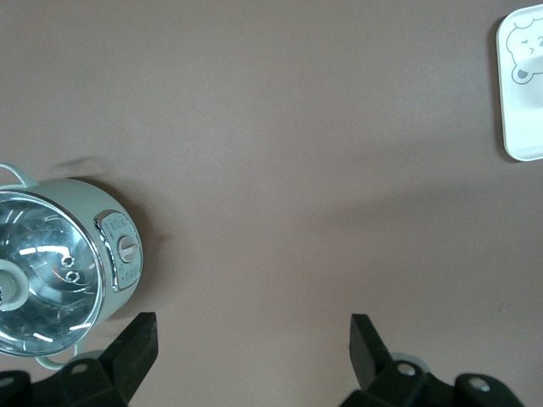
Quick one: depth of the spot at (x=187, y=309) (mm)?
589 millimetres
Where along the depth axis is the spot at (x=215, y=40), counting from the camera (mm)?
509 millimetres
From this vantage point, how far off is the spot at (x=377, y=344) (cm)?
12.2 centimetres
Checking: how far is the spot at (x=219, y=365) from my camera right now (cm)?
60.4 centimetres
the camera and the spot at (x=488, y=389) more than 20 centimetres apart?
No
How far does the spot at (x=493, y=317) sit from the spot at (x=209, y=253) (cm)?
50.1 centimetres
